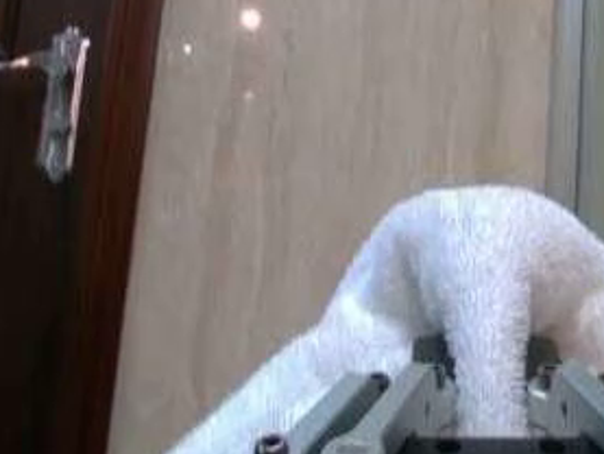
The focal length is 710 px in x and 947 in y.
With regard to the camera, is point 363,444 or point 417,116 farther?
point 417,116

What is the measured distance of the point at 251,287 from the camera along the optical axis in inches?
34.66

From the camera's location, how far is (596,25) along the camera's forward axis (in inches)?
35.11

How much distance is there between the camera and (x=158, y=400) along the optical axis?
0.868m

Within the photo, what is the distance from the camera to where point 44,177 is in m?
0.968

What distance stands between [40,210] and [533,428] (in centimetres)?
87.8

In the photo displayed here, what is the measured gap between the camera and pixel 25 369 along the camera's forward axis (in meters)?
0.958

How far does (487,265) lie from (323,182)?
2.305ft

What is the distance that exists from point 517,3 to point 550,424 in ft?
2.757

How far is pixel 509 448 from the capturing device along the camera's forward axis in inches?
5.57

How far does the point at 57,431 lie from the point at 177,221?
20.5cm

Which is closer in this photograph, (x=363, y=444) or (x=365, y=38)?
(x=363, y=444)

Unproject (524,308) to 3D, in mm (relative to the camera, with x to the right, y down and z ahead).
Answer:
(61, 17, 188)

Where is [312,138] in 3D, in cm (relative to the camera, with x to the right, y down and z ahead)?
(1.8, -8.4, 89.6)

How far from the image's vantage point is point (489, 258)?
0.194 meters

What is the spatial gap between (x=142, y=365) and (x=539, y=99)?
21.84 inches

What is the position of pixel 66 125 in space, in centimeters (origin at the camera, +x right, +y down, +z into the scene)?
(-28.7, -9.9, 96.2)

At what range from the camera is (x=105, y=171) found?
2.825 feet

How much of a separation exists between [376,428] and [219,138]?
30.00 inches

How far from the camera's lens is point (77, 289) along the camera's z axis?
2.804ft
